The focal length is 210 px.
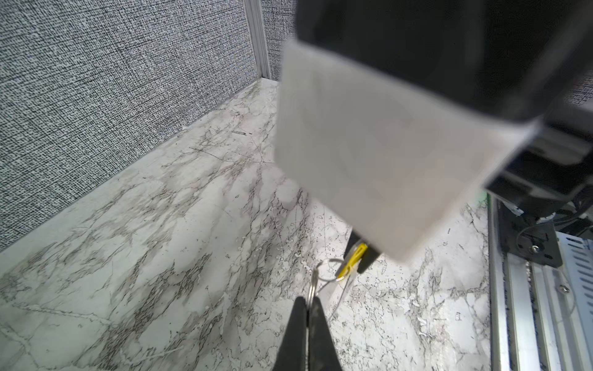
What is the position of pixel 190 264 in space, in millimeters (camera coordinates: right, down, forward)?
(-180, 107, 322)

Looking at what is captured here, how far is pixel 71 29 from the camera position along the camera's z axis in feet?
1.23

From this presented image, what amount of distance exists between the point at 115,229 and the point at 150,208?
0.06 meters

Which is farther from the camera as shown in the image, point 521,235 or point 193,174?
point 193,174

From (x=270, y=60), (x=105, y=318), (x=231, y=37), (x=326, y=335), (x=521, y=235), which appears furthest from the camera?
(x=270, y=60)

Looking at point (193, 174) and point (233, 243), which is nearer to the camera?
point (233, 243)

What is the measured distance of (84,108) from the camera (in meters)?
0.42

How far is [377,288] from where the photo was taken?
292 millimetres

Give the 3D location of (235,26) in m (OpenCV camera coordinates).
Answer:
(-0.220, -0.483, 0.652)

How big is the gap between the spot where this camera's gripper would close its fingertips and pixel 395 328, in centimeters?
23.1

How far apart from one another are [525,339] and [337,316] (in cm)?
22.4

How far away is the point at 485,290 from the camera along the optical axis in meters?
0.29

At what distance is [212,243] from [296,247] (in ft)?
0.46

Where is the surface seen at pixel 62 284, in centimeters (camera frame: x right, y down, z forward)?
(-36.4, 13.1, 31.0)

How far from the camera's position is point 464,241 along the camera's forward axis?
333 millimetres

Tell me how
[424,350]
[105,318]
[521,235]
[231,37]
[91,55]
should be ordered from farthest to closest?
1. [231,37]
2. [91,55]
3. [521,235]
4. [105,318]
5. [424,350]

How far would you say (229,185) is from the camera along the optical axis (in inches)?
16.74

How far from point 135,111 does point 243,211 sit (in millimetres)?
376

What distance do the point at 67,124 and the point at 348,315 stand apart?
0.60m

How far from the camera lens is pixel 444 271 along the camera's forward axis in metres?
0.30

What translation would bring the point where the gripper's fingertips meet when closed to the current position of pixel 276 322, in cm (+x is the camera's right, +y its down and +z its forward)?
(-1.0, -0.6, -1.9)

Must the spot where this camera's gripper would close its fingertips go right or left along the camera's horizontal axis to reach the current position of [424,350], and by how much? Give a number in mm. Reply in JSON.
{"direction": "right", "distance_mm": 142}

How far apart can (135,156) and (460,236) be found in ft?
2.33

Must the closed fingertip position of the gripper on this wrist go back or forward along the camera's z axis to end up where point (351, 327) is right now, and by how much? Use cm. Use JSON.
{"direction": "forward", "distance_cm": 17.0}

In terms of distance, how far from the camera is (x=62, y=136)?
40.3 cm

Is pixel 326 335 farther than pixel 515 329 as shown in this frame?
No

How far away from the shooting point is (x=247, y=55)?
725 mm
